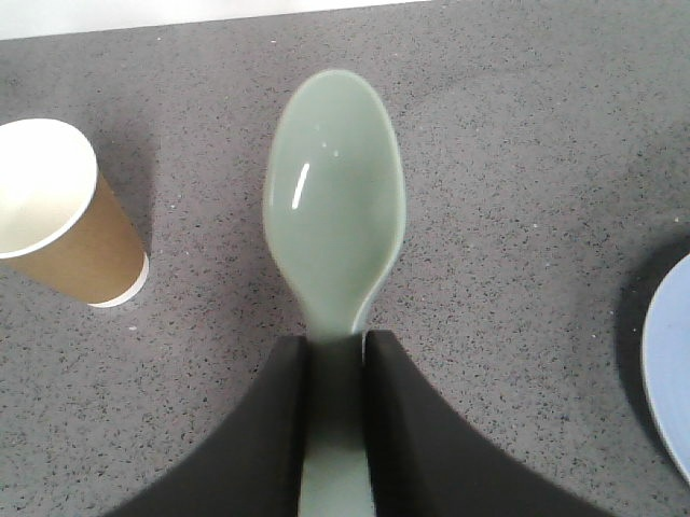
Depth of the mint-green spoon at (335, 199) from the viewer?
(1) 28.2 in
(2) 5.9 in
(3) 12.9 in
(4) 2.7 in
2
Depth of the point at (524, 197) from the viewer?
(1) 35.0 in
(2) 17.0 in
2
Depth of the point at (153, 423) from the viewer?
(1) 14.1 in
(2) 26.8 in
1
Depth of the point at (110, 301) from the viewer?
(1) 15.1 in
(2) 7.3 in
1
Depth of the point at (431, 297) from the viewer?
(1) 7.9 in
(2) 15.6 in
2
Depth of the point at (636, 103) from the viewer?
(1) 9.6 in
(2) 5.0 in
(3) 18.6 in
3
